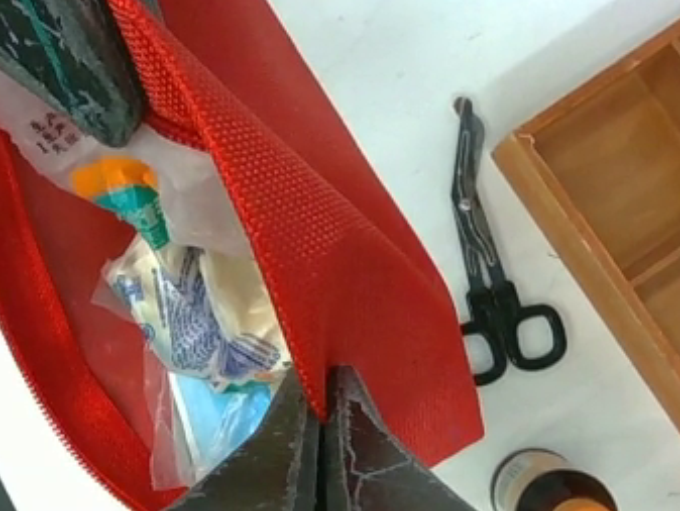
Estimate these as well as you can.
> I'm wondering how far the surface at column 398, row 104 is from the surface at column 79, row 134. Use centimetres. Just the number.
28.5
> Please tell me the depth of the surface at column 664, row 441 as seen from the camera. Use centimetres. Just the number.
39.5
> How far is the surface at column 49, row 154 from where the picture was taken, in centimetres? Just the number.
14.6
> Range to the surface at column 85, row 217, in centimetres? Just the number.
17.2
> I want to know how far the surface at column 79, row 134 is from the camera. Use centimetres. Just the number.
14.3
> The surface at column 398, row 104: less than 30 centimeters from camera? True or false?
False.
